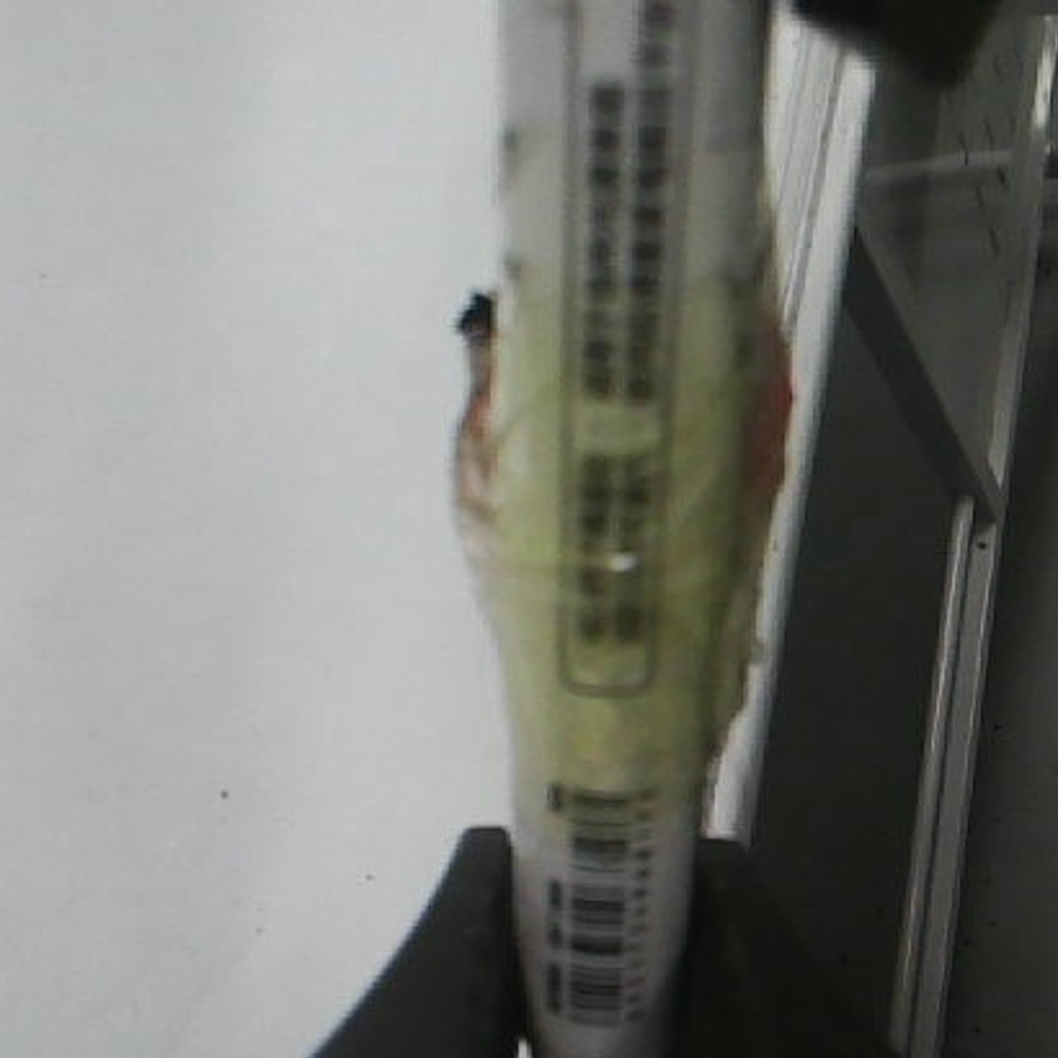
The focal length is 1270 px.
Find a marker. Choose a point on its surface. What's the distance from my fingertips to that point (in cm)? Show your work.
Where the fingertips would meet: pixel (600, 929), depth ≈ 11.6 cm
Marker: pixel (618, 517), depth ≈ 7.3 cm
Forward = object depth − fingertip depth = 7.3 − 11.6 = -4.3 cm
Right of the fingertips ≈ 0.1 cm
Down from the fingertips ≈ -3.6 cm
Distance = √(forward² + right² + down²) = √((-4.3)² + 0.1² + (-3.6)²) = 5.6 cm
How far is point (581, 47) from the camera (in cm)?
6.2
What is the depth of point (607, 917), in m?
0.09
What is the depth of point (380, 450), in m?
0.26
